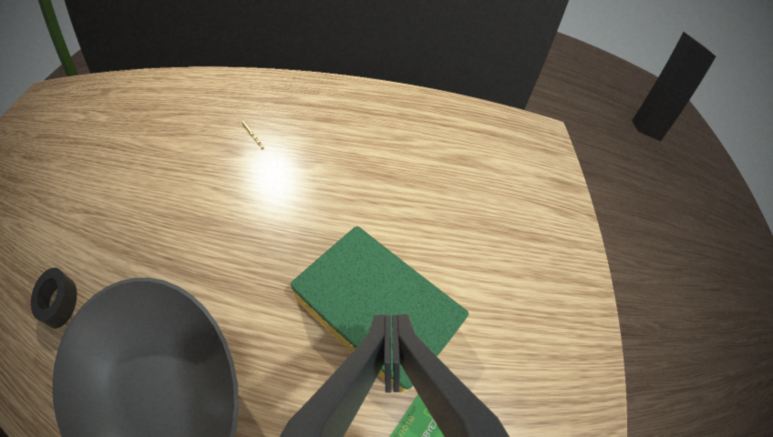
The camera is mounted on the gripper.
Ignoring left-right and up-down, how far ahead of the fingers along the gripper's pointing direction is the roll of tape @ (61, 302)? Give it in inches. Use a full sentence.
The along-axis distance from the fingertips to the roll of tape @ (61, 302) works out to 1 in.
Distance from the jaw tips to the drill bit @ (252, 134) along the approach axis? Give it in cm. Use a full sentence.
The fingertips would come level with the drill bit @ (252, 134) after a forward move of 20 cm.
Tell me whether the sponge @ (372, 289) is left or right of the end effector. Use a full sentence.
Horizontally, the sponge @ (372, 289) is offset from the gripper to the left.
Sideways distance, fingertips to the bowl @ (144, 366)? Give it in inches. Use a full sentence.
I need to move sideways to line up with the bowl @ (144, 366), and the move is 7 in to the left.
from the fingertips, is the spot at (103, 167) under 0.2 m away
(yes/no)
no
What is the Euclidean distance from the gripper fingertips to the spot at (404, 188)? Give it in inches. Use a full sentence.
Distance from the claw tips to the spot at (404, 188) is estimated at 7 in.
